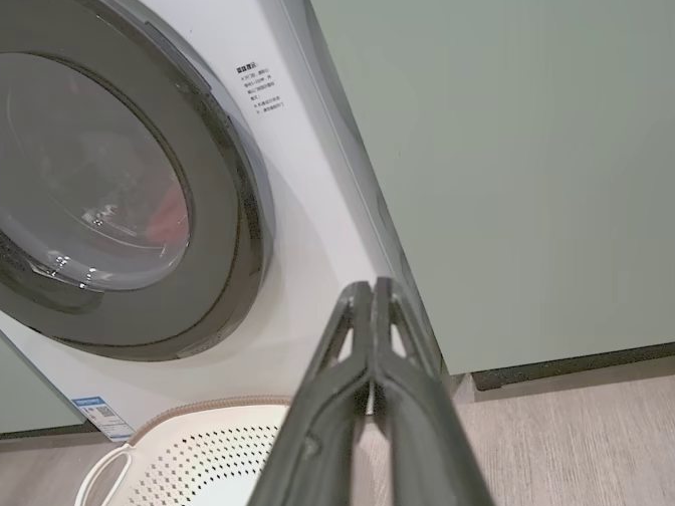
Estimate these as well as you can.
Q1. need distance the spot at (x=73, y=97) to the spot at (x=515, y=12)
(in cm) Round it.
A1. 45

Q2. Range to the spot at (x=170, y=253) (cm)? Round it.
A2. 63

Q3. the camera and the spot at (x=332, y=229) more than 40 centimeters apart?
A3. Yes.

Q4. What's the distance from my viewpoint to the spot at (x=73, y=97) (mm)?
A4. 523

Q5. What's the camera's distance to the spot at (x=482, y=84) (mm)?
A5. 427

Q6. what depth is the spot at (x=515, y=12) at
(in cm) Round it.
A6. 39

